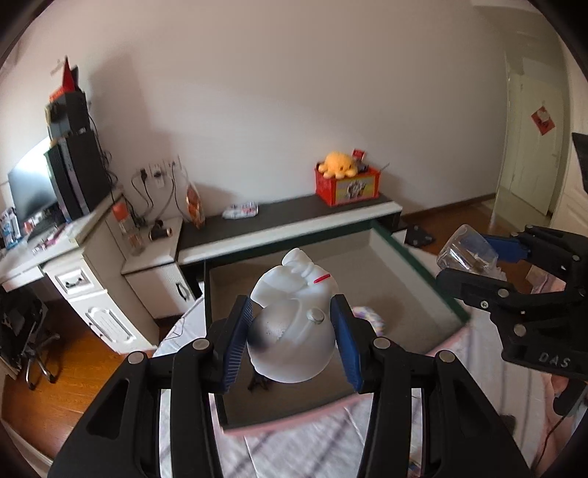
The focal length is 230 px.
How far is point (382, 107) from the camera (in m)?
1.15
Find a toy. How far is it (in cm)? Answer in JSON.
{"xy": [340, 165], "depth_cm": 108.3}
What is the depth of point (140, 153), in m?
0.92
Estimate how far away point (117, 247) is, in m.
0.84
